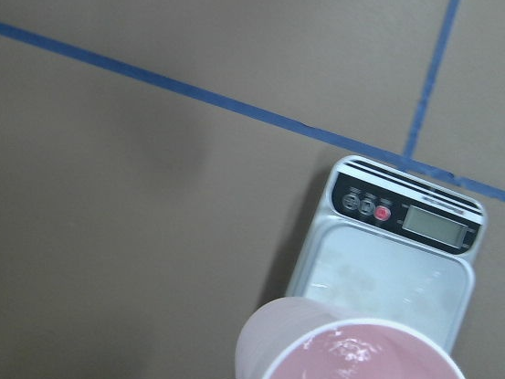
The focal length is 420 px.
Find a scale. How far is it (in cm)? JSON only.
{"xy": [390, 250], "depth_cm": 35.0}
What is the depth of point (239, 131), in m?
0.366
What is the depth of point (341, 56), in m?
0.372
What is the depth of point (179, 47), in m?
0.358
